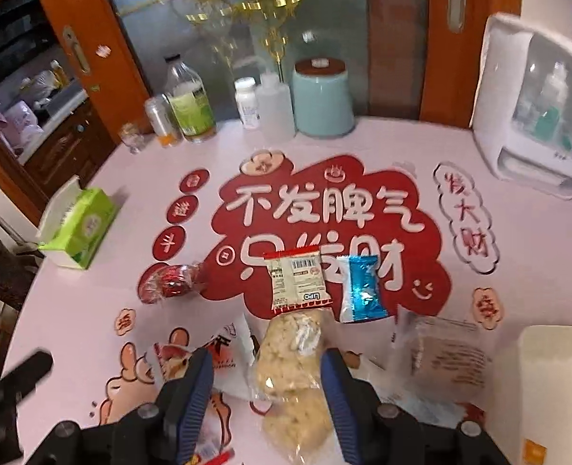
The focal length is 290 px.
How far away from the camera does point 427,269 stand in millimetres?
333

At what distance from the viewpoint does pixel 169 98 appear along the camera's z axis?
1.624 feet

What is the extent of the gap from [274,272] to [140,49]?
571 mm

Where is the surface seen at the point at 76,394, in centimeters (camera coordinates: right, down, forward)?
(-28.1, 20.5, 26.7)

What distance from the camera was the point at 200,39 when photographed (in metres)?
0.492

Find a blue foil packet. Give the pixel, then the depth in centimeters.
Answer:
[363,294], 30.4 centimeters

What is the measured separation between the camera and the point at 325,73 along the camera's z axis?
434 mm

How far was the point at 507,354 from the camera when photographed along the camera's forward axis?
0.249m

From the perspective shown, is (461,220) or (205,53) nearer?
(461,220)

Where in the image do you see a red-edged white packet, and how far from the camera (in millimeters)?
(296,281), 325 millimeters

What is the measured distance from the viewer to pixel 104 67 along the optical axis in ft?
1.660

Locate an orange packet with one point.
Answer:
[533, 458]

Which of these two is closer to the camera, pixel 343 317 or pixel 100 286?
pixel 343 317

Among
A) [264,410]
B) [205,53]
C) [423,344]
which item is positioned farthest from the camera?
[205,53]

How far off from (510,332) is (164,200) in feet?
1.828

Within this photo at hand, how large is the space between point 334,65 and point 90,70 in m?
0.567

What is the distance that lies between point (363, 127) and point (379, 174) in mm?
147

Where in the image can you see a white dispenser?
[546,109]

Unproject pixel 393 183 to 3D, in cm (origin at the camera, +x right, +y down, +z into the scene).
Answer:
(16.8, -8.0, 43.1)

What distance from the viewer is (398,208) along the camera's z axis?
39.9 centimetres

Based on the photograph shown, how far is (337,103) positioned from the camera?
0.468m

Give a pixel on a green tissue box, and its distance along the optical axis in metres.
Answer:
(80, 227), 0.383 metres

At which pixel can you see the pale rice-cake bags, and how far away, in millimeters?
[290,371], 229 millimeters
